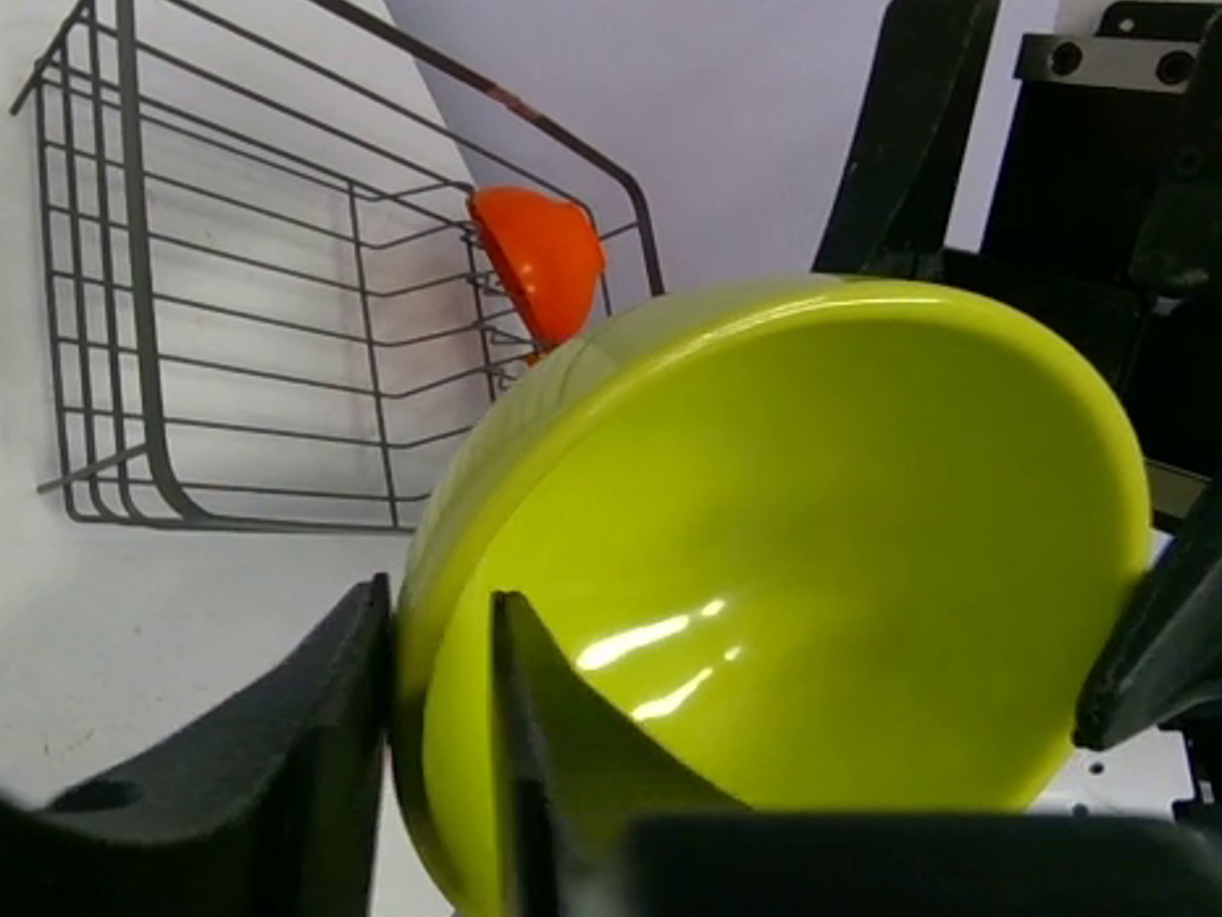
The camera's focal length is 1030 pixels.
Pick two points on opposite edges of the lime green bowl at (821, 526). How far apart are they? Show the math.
Real span ≈ 10.5 cm
Edges: (399, 662), (1141, 478)
Span in pixels = sqrt((1141 - 399)^2 + (662 - 478)^2) = 764 px
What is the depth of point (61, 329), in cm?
45.2
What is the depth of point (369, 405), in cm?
59.9
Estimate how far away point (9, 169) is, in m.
0.450
